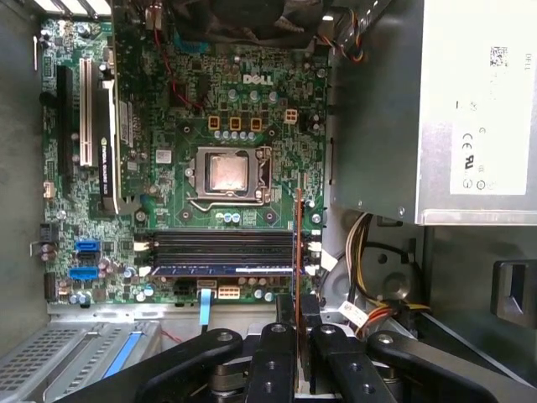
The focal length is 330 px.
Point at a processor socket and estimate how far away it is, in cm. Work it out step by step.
Pixel: (233, 175)
Endpoints: (188, 178), (271, 177)
Span in pixels = √((271 - 188)² + (178 - 177)²) = 83 px
True span ≈ 7.3 cm
Distance = focal length × true span / span in pixels = 330 × 7.3 / 83 = 29.0 cm
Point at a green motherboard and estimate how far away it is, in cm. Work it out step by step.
Pixel: (189, 101)
Endpoints: (44, 157), (323, 159)
Span in pixels = √((323 - 44)² + (159 - 157)²) = 279 px
True span ≈ 24.2 cm
Distance = focal length × true span / span in pixels = 330 × 24.2 / 279 = 28.6 cm
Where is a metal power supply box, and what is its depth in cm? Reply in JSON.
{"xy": [435, 147], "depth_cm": 16.6}
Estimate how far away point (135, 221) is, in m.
0.291
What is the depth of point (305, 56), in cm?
29.0
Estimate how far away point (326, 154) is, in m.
0.314
